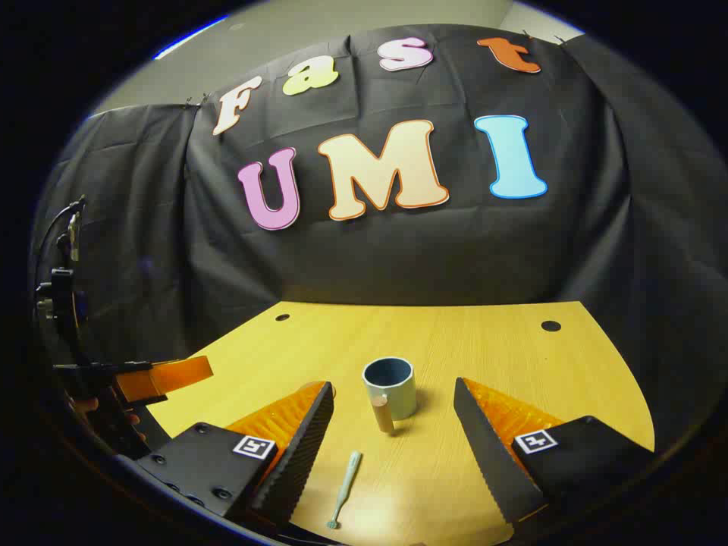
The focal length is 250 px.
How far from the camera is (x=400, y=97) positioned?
0.59 metres

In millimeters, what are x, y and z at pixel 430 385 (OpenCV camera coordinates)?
(117, 235, 391)

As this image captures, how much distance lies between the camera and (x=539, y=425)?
66mm

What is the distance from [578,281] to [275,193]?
1.13 meters

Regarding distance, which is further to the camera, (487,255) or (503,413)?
(487,255)

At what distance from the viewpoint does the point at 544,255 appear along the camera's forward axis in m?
0.58

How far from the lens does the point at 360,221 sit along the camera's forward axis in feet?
2.49

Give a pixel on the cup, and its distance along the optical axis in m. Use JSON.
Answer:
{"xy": [390, 387], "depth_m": 0.300}

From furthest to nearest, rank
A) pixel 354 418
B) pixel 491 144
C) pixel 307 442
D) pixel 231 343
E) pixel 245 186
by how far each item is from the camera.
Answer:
pixel 245 186
pixel 231 343
pixel 491 144
pixel 354 418
pixel 307 442

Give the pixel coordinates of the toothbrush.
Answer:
[349, 477]

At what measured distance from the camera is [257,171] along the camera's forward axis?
834mm

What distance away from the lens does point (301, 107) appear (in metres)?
0.70

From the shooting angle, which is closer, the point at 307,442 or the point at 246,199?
the point at 307,442

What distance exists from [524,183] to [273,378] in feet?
2.90

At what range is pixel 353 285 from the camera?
2.753 ft

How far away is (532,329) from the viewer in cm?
46.1

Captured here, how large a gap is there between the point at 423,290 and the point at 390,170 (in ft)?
1.45

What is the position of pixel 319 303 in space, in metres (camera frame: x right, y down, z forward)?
(-0.174, 0.134, 0.928)

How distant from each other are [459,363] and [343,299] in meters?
0.53
